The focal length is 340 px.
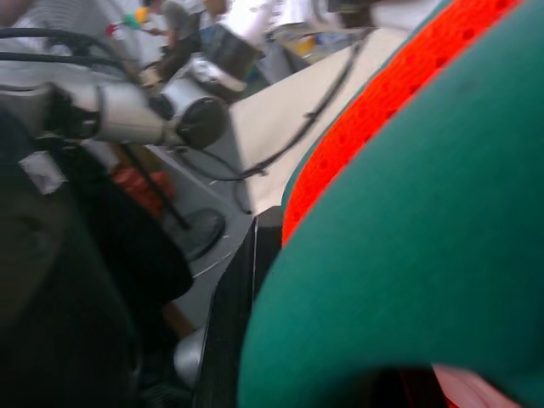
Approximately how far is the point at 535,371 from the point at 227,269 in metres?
0.06

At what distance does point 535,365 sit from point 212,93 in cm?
38.6

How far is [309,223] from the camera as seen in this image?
5.6 cm

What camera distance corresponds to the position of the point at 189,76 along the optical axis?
0.39m

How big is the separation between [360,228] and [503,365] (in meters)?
0.04

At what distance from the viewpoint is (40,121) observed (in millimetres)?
283

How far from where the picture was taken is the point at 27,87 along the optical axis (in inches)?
10.55

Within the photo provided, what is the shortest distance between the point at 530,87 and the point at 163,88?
0.39m

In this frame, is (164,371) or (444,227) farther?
(164,371)

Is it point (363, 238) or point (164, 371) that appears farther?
point (164, 371)

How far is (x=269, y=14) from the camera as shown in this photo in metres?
0.36

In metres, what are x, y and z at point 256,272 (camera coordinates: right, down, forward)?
(-0.002, 0.014, 0.069)

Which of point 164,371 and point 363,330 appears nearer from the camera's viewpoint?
point 363,330

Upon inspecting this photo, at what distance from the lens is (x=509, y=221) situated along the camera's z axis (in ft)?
0.16

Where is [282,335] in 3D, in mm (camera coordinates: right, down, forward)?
(3, 22, 55)

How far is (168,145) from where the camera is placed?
15.68 inches

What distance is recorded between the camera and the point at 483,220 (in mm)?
50

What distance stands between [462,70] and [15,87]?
0.32 m

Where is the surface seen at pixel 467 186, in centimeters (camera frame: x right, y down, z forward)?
(2.9, -0.2, 4.9)

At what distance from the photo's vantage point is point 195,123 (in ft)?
1.28
